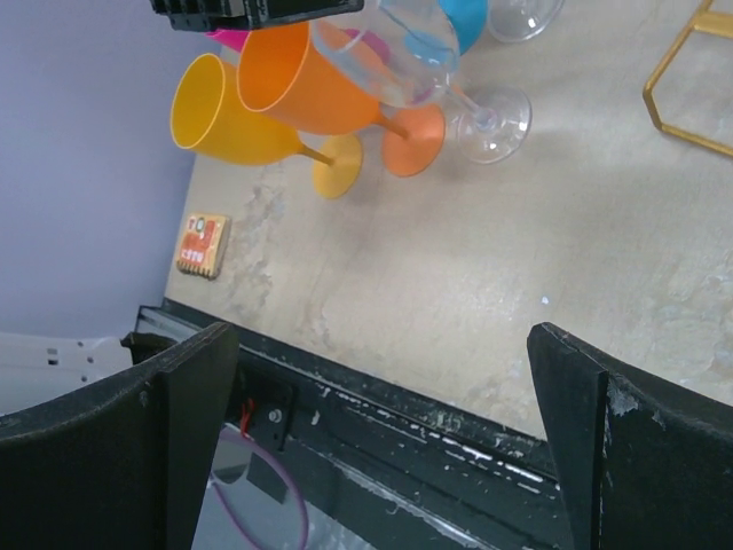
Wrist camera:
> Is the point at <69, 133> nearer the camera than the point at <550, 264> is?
no
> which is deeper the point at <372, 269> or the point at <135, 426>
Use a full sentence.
Between the point at <372, 269> and the point at <135, 426>, the more distant from the lens is the point at <372, 269>.
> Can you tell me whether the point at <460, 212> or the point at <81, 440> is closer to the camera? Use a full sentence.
Of the point at <81, 440> and the point at <460, 212>, the one nearer the lens is the point at <81, 440>.
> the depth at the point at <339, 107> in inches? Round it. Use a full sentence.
From the lens, the point at <339, 107> is about 14 inches away.
